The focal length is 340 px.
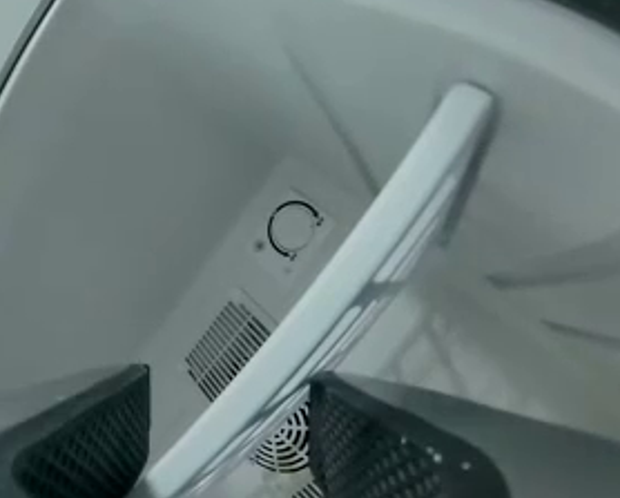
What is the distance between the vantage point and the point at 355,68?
0.070 meters

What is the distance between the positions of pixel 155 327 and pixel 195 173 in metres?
0.162

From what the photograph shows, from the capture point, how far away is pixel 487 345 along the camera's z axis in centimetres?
21.8

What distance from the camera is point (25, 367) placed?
175 mm

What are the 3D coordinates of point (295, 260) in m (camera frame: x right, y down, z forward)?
(-0.011, 0.009, 0.268)

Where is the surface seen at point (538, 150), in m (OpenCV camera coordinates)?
(0.043, -0.017, 0.058)

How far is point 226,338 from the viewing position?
28.1 cm

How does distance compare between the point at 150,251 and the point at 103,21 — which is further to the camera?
the point at 150,251

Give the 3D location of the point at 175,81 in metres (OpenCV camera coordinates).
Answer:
(-0.070, -0.091, 0.157)

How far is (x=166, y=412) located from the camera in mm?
295

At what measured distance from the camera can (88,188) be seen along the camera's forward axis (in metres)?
0.156

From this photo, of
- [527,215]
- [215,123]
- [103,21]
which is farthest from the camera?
[215,123]

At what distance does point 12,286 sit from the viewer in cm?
14.9

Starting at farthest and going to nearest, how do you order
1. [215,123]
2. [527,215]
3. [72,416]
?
[215,123] > [527,215] > [72,416]

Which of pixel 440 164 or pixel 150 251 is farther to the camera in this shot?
pixel 150 251

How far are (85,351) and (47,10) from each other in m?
0.239

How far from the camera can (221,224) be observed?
0.276 metres

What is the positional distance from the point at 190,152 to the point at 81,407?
0.174 m

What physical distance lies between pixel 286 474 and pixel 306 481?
17 mm

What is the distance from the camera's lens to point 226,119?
20.4 cm

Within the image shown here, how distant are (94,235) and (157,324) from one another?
13.8 centimetres

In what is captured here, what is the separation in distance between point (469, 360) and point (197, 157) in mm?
225

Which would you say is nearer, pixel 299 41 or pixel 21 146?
pixel 299 41
